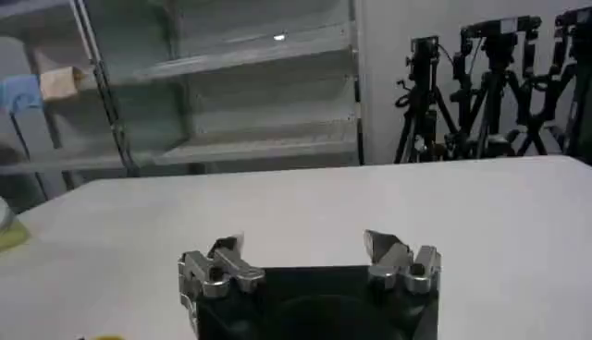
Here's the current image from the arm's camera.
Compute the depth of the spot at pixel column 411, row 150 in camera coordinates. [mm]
1167 mm
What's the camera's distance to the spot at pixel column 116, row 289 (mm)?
391 mm
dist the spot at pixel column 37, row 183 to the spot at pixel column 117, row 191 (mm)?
1934 mm
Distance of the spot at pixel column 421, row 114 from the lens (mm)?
1117 mm
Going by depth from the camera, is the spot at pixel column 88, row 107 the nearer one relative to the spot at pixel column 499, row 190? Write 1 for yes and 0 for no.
0
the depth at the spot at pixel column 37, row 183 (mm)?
2131 mm
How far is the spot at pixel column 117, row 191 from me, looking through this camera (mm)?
777 mm
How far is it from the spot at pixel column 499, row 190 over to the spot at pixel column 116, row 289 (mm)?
588 mm
